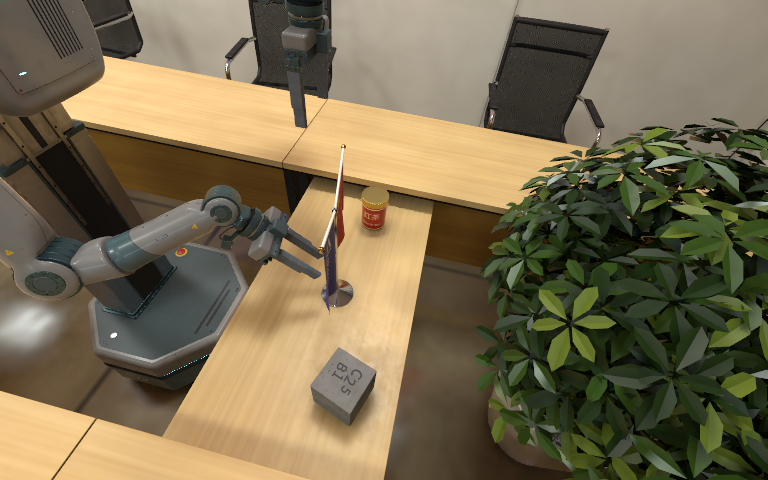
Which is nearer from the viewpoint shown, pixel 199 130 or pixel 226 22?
pixel 199 130

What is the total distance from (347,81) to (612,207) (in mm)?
2321

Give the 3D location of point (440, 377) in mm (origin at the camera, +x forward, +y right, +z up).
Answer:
(1490, 247, -602)

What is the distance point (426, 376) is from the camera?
1.487 m

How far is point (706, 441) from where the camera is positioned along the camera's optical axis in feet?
1.387

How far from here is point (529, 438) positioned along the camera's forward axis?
610mm

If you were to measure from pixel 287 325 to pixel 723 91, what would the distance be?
2865 mm

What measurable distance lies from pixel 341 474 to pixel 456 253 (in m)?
1.000

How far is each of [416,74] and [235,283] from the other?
1.882 meters

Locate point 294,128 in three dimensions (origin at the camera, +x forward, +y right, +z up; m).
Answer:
(1.336, -0.352, 0.438)

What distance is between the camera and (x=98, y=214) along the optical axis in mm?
1041

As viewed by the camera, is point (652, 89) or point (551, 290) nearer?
point (551, 290)

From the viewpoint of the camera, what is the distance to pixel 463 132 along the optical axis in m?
1.424

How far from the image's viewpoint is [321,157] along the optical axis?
1.226 m

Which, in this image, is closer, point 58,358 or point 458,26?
point 58,358

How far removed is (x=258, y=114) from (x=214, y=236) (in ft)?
2.755

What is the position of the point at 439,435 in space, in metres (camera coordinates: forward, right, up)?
(1.339, 0.218, -0.769)

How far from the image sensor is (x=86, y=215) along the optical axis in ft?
3.294

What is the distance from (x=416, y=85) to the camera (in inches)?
97.09

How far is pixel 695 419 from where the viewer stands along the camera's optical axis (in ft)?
1.364

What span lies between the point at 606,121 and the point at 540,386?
7.933ft

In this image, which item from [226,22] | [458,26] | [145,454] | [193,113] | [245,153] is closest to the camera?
[145,454]

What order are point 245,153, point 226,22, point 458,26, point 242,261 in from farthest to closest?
point 226,22 > point 458,26 > point 242,261 > point 245,153
